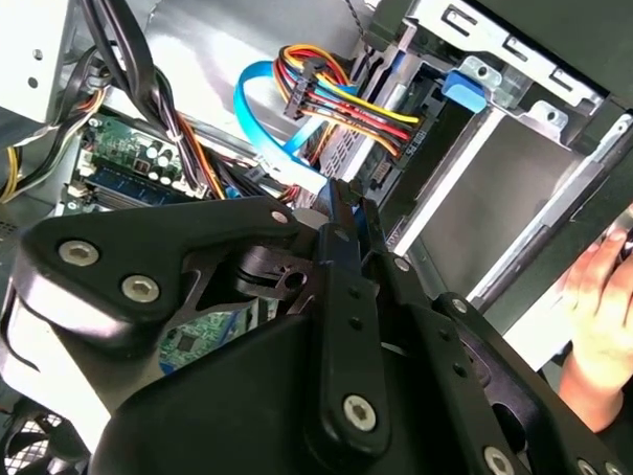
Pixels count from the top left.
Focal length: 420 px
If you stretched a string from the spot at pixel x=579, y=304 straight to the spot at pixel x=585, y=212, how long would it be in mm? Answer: 282mm
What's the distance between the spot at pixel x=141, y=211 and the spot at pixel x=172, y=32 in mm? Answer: 247mm
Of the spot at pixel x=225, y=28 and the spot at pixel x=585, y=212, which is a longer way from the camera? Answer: the spot at pixel x=225, y=28
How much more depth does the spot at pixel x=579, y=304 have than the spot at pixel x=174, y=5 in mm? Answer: 126mm
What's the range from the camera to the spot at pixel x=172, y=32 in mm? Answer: 283mm
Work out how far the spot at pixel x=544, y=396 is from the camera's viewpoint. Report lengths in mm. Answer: 94mm
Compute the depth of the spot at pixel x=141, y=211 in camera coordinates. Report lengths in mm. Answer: 87mm
